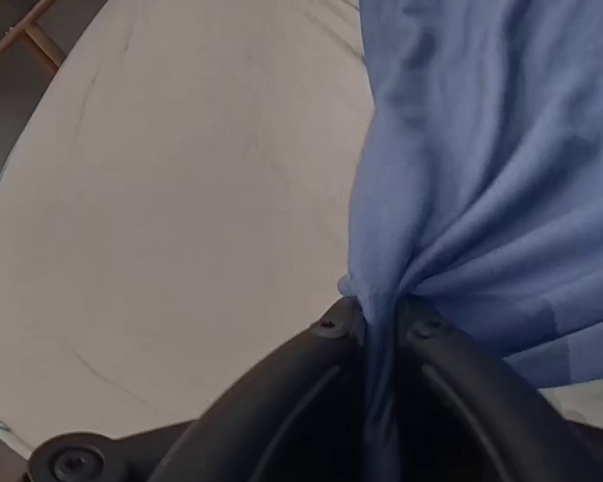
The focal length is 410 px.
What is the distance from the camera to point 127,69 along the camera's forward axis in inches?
20.68

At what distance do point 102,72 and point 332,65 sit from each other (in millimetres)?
449

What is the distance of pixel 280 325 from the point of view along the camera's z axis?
24.0 cm

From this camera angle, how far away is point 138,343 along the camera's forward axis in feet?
0.95

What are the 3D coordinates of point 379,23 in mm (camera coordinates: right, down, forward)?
(59, -171, 291)

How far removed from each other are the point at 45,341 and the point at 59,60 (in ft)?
3.08

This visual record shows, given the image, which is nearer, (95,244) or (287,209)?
(287,209)

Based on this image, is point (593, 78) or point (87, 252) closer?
point (593, 78)

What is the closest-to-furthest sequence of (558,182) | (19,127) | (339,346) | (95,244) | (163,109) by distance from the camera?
(339,346) → (558,182) → (95,244) → (163,109) → (19,127)

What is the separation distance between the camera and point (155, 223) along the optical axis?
0.34 meters

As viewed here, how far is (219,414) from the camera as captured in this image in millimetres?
73

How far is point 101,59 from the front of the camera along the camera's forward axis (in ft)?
2.02

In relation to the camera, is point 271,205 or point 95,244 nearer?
point 271,205

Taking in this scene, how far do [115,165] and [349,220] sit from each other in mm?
291

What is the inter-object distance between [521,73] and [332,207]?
0.459 ft

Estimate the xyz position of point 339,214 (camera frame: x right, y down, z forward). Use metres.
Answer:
(0.023, -0.016, 0.250)

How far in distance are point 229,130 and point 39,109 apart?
0.56 m

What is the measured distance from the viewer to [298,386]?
8.1cm

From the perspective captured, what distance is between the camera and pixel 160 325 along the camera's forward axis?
0.29 m

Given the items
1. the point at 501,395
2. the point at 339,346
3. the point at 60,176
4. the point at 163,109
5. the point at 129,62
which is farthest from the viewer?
the point at 129,62

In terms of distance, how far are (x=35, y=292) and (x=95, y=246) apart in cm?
10.7

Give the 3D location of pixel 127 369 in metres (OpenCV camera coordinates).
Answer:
(-0.126, 0.098, 0.285)

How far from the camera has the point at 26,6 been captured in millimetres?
884
